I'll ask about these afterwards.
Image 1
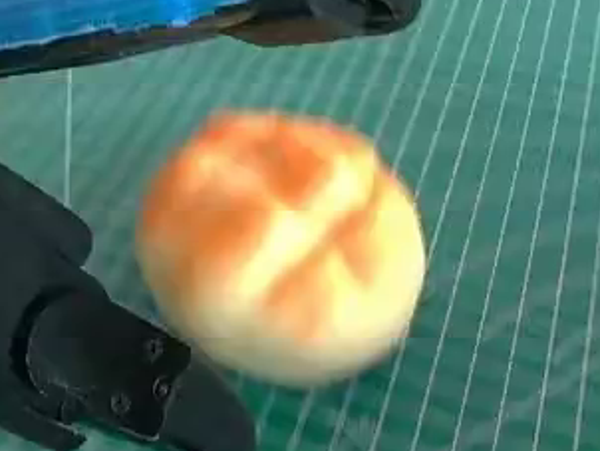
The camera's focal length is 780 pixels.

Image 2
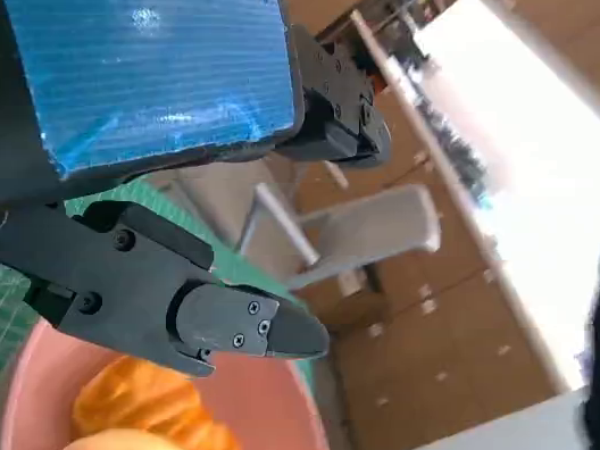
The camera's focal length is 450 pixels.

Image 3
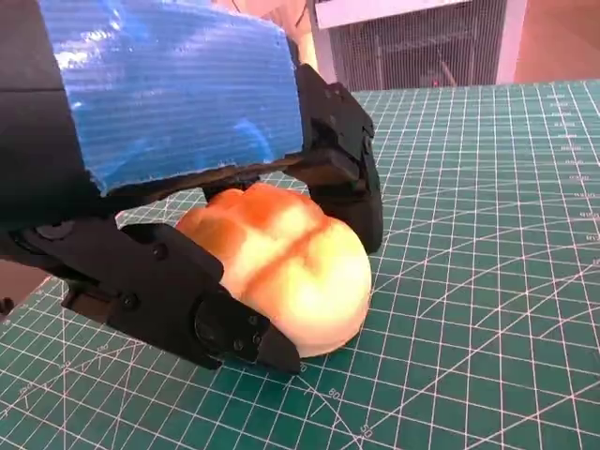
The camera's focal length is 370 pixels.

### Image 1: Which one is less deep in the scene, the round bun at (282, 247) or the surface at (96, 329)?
the surface at (96, 329)

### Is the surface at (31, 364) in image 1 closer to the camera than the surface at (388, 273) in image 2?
yep

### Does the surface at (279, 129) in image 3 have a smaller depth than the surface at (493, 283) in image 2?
yep

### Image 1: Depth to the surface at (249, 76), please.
29.5cm

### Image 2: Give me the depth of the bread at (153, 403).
24.5cm

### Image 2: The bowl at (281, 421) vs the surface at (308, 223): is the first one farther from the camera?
nope

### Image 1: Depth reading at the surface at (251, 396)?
21.6cm

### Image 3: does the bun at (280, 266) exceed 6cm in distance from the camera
yep

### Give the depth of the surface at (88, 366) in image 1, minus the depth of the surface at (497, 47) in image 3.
-109.3cm

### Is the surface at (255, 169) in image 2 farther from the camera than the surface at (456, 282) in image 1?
yep

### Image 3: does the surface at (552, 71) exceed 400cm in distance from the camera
nope

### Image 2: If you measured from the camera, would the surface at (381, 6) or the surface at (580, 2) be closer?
the surface at (580, 2)

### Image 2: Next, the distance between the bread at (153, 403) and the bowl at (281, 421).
9.1cm

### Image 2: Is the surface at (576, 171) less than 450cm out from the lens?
yep

